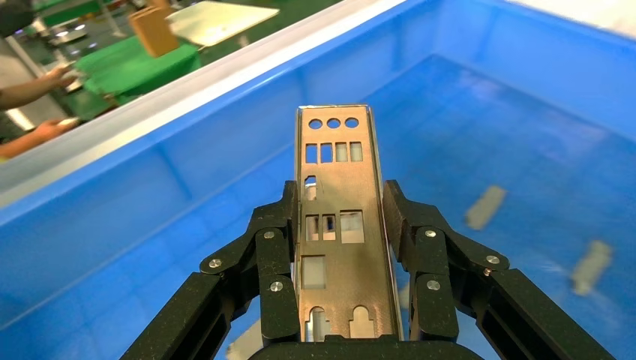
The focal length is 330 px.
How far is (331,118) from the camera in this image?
193 mm

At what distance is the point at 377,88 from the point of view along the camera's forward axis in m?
0.33

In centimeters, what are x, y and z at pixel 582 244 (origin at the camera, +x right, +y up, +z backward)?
(17.9, -4.1, -21.9)

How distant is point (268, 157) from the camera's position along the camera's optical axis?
10.99 inches

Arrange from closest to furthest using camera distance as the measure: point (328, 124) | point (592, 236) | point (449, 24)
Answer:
point (328, 124), point (592, 236), point (449, 24)

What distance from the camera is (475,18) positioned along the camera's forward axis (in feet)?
1.03

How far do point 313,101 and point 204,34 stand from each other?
1443mm

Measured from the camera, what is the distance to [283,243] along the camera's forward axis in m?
0.12

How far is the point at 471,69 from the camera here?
0.35 m

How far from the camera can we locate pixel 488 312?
102 millimetres

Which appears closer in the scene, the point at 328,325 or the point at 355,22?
the point at 328,325

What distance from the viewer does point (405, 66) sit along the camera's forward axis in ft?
1.13

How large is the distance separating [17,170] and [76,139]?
4.8cm

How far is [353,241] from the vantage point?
153 mm

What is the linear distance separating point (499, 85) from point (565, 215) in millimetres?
155

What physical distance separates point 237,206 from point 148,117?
130 mm

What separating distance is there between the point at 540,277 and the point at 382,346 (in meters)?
0.19

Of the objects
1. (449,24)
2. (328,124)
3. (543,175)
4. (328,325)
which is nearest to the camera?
(328,325)

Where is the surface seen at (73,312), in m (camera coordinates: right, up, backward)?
(-0.157, -0.082, -0.207)

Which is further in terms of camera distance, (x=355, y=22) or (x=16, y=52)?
(x=16, y=52)

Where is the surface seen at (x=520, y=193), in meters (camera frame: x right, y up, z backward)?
(0.154, -0.007, -0.247)

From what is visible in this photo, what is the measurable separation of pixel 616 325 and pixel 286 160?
24.2 cm

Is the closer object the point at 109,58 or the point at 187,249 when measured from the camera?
the point at 187,249
